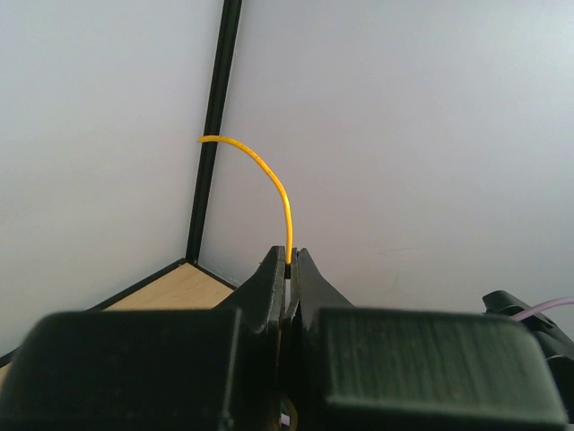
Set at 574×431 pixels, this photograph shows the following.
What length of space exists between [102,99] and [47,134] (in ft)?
0.367

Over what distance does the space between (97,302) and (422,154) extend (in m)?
0.791

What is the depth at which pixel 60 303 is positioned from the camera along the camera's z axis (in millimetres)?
719

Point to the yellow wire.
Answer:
[289,221]

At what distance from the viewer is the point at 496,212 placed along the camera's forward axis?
2.208 ft

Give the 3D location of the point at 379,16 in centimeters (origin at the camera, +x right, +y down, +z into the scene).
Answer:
(17.7, -38.2, 66.7)

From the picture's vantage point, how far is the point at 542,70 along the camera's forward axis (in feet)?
1.916

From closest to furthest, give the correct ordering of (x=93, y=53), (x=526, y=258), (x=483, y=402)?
(x=483, y=402) < (x=93, y=53) < (x=526, y=258)

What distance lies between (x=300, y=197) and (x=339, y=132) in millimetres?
181

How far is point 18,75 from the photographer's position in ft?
1.597

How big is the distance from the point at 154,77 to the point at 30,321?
0.534 metres

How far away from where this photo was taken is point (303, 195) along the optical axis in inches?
33.28

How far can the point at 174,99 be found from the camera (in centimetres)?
76.0

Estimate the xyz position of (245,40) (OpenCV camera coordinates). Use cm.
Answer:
(-9.7, -40.4, 80.3)

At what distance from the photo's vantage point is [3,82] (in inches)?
18.67

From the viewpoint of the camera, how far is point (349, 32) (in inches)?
27.51

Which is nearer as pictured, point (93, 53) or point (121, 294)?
point (93, 53)

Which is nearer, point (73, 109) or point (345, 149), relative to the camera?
point (73, 109)
